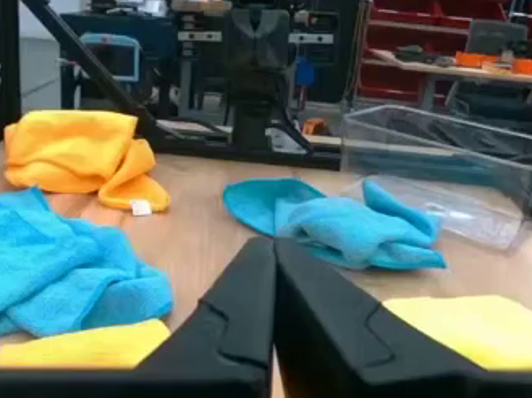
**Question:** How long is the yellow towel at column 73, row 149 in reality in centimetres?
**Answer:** 17.0 centimeters

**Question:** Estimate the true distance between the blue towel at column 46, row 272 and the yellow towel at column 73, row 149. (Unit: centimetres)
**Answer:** 24.2 centimeters

